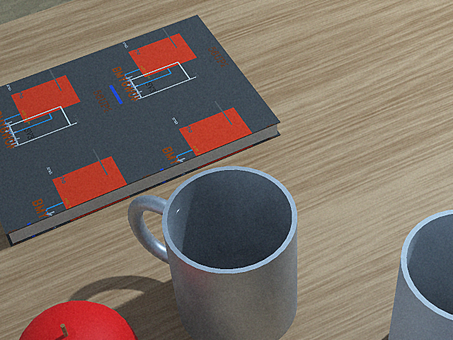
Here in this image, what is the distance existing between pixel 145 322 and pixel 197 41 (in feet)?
0.87

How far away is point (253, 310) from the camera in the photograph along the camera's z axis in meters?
0.52

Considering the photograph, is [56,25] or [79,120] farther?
[56,25]

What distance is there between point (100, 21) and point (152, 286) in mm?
292

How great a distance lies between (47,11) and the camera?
0.80m

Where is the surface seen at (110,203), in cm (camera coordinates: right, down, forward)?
(-8.5, 2.5, 64.0)

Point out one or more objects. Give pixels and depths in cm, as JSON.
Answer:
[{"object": "book", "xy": [121, 125], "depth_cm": 67.2}]

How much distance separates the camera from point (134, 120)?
26.57 inches

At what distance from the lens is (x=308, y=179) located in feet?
2.12

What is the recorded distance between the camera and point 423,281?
0.53 meters

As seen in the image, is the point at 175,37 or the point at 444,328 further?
the point at 175,37

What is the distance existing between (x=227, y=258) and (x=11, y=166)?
0.18 m

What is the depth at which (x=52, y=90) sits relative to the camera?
2.308ft

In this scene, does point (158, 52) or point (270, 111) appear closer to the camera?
point (270, 111)

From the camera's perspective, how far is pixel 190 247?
571mm

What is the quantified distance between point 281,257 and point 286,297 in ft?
0.15

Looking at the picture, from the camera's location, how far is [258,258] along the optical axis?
0.60 metres

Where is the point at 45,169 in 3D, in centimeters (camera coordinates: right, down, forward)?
(-13.5, 0.0, 64.7)
